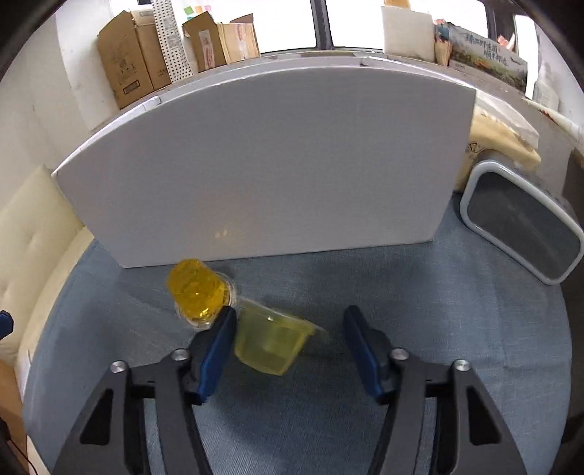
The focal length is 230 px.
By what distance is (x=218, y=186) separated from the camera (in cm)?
11.5

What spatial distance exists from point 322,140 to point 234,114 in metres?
0.043

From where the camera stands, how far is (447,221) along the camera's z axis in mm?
161

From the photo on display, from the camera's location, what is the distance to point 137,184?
0.109 metres

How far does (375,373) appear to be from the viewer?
0.068 meters

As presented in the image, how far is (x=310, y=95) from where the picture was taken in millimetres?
78

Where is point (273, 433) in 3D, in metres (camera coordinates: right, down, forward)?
(-0.008, 0.095, 0.090)

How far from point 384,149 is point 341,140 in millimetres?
23

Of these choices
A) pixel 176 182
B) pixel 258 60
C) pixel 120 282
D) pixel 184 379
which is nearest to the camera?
pixel 184 379

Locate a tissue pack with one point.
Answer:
(500, 138)

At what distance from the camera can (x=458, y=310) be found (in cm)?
11.3

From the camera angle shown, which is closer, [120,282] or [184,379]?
[184,379]

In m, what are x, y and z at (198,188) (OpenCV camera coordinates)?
(-0.050, -0.036, 0.115)

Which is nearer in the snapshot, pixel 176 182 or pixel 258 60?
pixel 176 182

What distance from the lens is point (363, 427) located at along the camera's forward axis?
85 mm

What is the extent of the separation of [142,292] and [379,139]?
0.200 m

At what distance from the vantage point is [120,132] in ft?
0.266

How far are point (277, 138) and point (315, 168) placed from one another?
0.025 metres

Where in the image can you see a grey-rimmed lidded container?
(522, 233)
